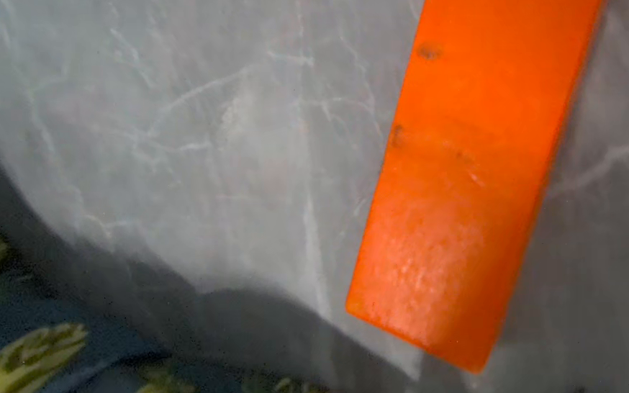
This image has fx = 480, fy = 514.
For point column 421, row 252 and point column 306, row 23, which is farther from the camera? Point column 306, row 23, I'd say.
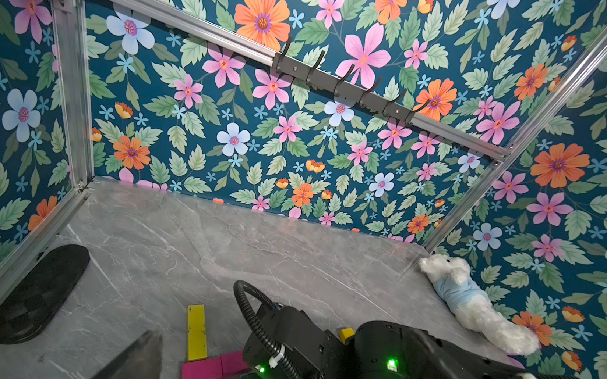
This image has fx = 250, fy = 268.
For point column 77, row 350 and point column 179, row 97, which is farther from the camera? Point column 179, row 97, I'd say.
